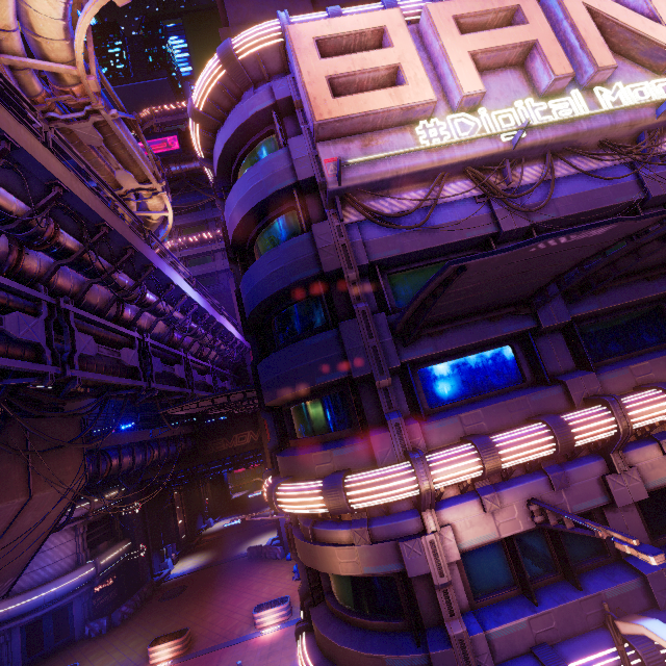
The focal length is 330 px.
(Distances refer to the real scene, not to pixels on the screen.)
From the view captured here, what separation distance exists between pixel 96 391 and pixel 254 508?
44.2 metres

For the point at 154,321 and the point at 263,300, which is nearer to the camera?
the point at 263,300

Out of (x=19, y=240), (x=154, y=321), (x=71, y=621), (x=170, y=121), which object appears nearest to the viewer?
(x=19, y=240)

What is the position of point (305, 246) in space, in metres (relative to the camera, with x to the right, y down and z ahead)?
(-0.80, -2.52, 9.65)

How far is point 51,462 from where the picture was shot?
12766 millimetres

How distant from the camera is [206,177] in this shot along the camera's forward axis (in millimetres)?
45562

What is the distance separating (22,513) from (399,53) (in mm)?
19003

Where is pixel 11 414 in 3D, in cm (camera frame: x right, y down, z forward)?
(-836, 213, 867)

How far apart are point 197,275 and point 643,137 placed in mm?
41785

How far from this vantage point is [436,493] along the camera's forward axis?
8250mm

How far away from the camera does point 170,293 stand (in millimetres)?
16469

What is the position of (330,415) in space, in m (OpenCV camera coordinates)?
(-0.07, 2.38, 9.59)

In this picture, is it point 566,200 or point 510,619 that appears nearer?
point 510,619

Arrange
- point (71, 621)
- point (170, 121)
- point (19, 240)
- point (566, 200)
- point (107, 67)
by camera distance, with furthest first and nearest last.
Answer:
point (107, 67)
point (170, 121)
point (71, 621)
point (566, 200)
point (19, 240)

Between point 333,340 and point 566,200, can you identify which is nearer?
point 333,340

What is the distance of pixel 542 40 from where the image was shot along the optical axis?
9.43 meters

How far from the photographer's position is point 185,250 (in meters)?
43.3

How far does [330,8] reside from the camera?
34.3 feet

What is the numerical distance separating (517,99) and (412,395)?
917cm

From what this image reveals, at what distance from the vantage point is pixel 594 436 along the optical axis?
7.90m

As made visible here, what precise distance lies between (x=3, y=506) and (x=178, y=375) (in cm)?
852

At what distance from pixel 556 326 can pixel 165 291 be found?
15.4 m

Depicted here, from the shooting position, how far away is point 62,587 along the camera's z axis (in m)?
23.3
